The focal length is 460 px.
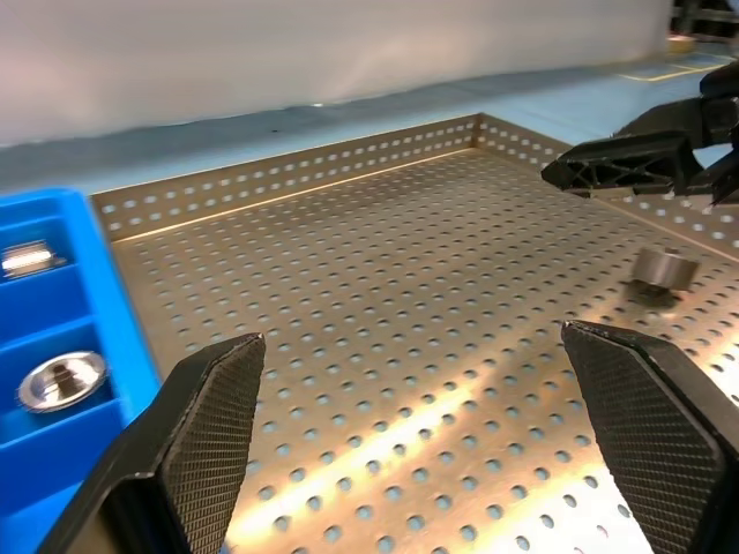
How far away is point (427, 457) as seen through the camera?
208mm

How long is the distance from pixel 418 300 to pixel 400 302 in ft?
0.040

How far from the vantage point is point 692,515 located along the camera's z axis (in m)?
0.065

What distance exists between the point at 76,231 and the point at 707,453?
11.72 inches

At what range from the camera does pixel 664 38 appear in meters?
1.099

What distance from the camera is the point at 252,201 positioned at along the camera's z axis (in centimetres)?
40.4

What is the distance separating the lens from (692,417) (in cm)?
6.5

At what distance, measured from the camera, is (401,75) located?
2.464 feet

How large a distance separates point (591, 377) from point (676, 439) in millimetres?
26

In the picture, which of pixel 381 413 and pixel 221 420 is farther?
pixel 381 413

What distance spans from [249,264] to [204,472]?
0.892 ft

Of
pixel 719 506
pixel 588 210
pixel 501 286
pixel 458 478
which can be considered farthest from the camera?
pixel 588 210

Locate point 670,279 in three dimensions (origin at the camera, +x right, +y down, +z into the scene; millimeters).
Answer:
(199, 0, 300)

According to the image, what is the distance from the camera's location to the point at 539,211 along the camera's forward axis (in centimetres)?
40.0

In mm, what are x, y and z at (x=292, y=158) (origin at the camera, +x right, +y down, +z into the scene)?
(-73, -113, 417)

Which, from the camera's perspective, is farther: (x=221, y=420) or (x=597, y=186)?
(x=597, y=186)

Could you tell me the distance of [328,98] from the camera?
70.2cm
